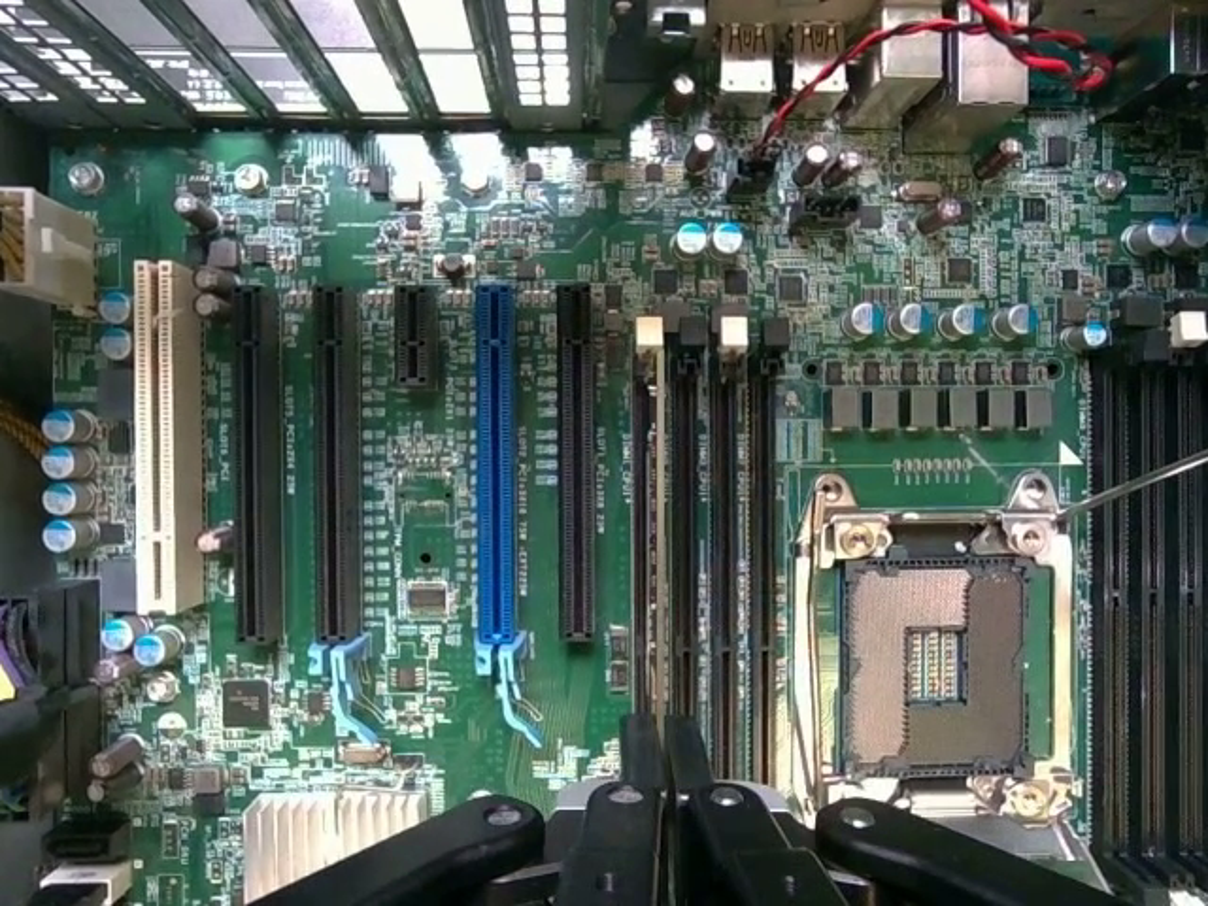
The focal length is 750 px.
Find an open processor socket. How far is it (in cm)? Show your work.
Pixel: (935, 652)
Edges: (791, 648), (1073, 648)
Span in the image = 1073 - 791 = 282 px
Physical span ~ 7.8 cm
Depth = focal length * physical span / span in the image = 750 * 7.8 / 282 = 20.7 cm
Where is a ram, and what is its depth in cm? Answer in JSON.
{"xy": [655, 548], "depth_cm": 19.3}
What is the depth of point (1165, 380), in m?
0.197
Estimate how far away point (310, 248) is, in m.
0.194
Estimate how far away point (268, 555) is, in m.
0.188
